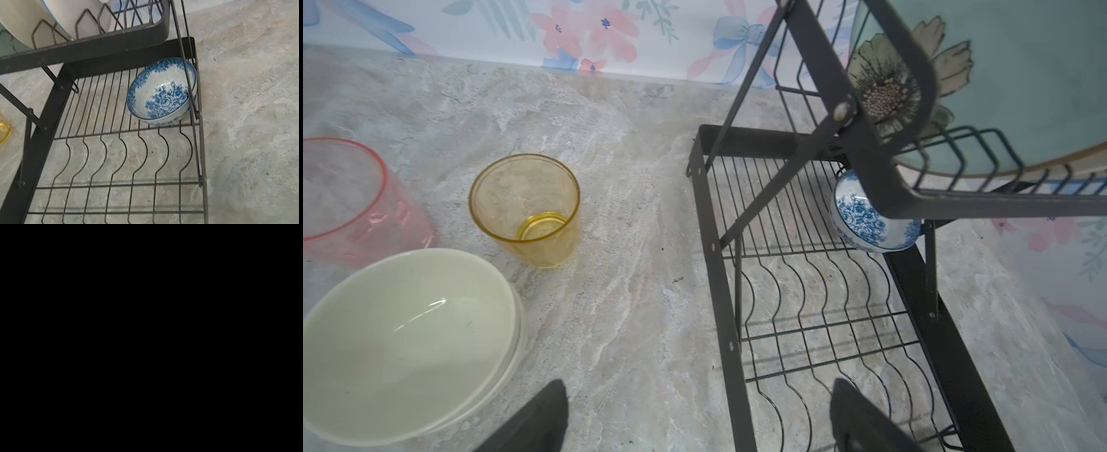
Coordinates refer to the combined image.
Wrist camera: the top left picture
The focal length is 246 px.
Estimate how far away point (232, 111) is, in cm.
40.9
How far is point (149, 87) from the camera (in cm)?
42.8
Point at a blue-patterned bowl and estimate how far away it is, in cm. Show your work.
Pixel: (163, 92)
Edge pixels: (133, 80), (188, 98)
Size in the image = √((188 - 133)² + (98 - 80)²) = 58 px
Real size ≈ 9.6 cm
Distance from the camera = focal length · real size / size in the image = 246 · 9.6 / 58 = 40.7 cm
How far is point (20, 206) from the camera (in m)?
0.38
